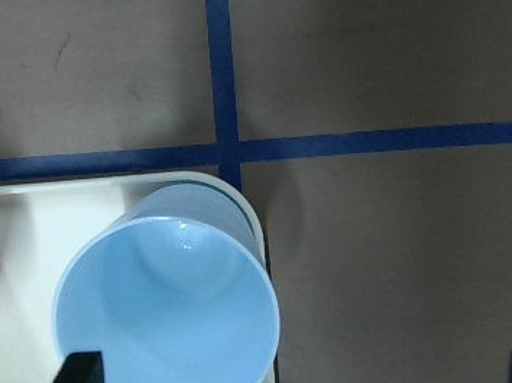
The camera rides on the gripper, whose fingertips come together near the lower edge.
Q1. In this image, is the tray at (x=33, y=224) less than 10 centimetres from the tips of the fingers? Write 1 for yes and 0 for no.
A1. 0

